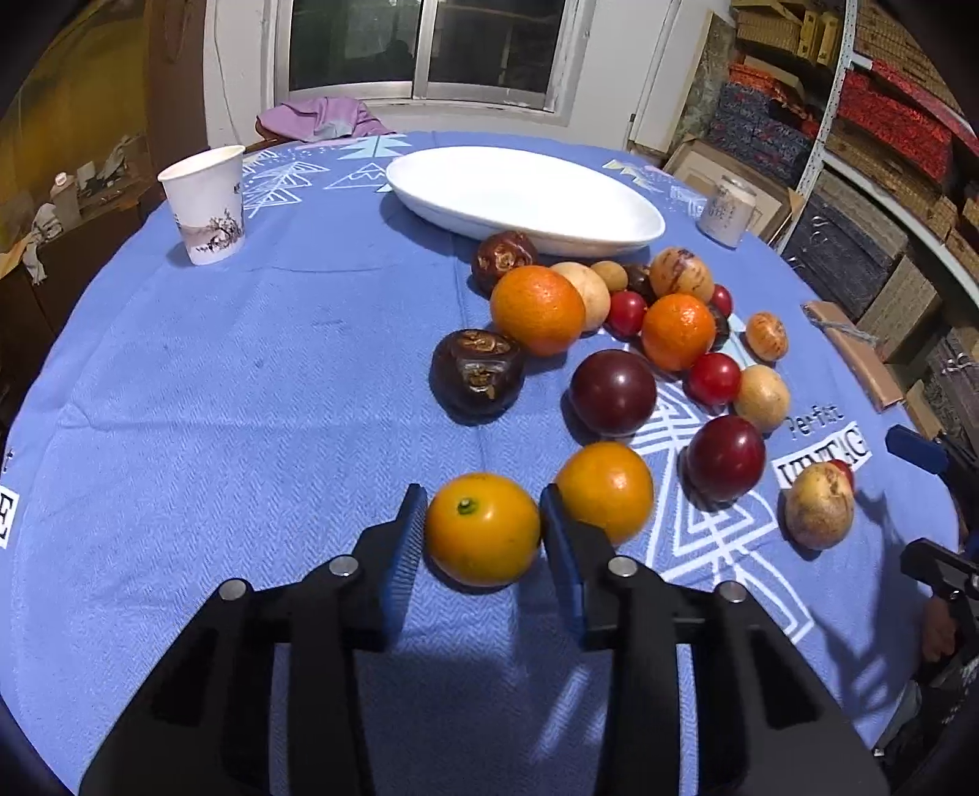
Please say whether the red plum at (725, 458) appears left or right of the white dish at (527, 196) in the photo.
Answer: Right
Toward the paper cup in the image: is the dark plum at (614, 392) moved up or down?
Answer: Up
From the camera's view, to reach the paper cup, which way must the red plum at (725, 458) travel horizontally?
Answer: Left
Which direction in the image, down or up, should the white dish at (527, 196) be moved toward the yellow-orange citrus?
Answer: Down
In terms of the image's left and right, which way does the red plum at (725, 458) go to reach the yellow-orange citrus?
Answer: Left
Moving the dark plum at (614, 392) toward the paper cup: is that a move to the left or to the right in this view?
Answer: Left
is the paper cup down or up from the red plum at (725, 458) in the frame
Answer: Up
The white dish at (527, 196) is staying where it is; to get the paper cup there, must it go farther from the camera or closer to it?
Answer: Farther
